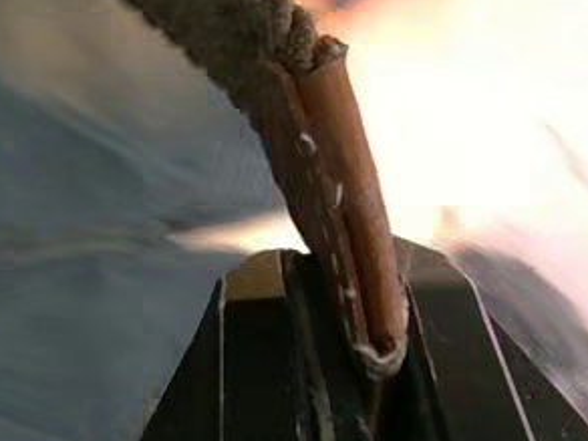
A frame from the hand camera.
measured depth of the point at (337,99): 6.9 centimetres.
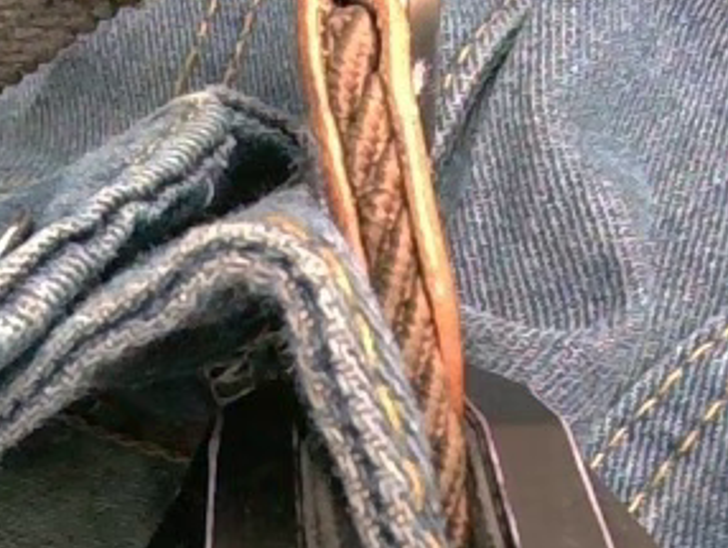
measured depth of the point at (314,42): 7.4 centimetres.
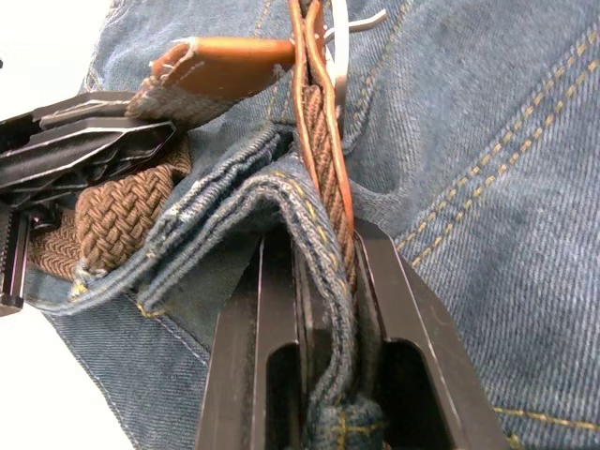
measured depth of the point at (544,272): 7.2 centimetres.
